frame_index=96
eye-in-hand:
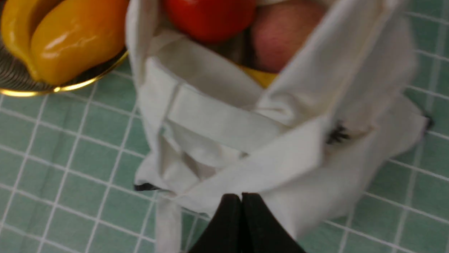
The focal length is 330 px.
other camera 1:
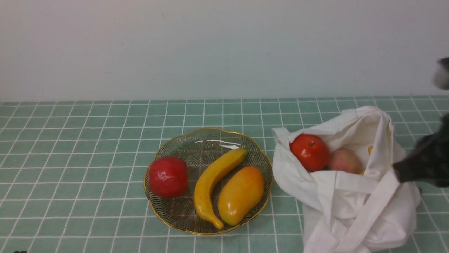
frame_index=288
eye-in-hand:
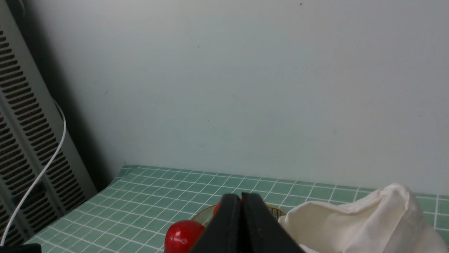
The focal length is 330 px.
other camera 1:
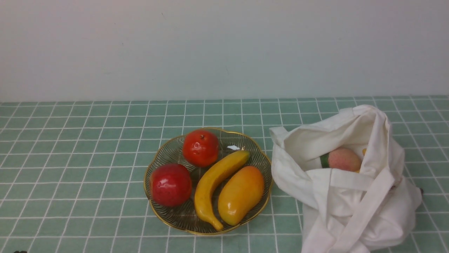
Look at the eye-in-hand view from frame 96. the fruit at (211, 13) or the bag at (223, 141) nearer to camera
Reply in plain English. Comparing the fruit at (211, 13) and the bag at (223, 141), the smaller distance from the camera belongs to the bag.
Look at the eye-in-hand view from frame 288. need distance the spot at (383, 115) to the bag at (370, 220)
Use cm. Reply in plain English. The distance from the spot at (383, 115) to the bag at (370, 220) is 30 cm.
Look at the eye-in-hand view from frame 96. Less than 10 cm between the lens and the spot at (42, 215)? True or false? false
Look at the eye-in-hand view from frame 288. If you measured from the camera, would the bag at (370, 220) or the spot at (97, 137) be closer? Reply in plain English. Of the spot at (97, 137) and the bag at (370, 220), the one nearer the lens is the bag at (370, 220).
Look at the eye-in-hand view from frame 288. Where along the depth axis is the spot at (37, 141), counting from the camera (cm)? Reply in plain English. The spot at (37, 141) is at a depth of 106 cm.
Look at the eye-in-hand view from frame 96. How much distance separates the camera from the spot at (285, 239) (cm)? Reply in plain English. The picture puts the spot at (285, 239) at a depth of 8 cm.
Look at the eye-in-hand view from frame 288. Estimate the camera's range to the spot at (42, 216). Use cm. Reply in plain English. The distance from the camera to the spot at (42, 216) comes out to 106 cm.
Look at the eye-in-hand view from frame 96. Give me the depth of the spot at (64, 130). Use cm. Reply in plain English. The distance between the lens and the spot at (64, 130) is 36 cm.
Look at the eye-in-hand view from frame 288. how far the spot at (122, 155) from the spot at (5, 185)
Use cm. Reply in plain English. A straight line from the spot at (122, 155) to the spot at (5, 185) would be 35 cm long.
